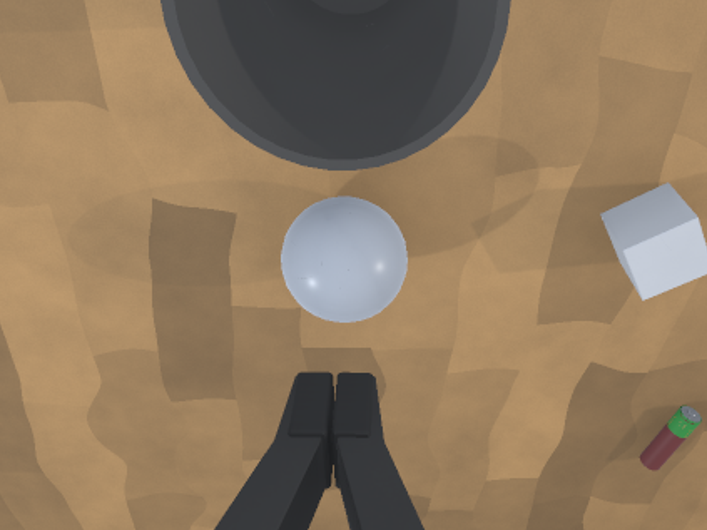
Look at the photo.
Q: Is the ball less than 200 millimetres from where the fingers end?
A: Yes
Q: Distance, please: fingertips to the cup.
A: 160 millimetres
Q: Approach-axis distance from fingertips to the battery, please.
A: 153 millimetres
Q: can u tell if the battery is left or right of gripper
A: Right
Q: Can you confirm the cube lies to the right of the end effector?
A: Yes
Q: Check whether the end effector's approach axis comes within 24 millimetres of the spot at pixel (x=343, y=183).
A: No
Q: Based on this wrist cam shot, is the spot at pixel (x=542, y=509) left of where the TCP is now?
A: No
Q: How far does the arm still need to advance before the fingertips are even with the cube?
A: 133 millimetres
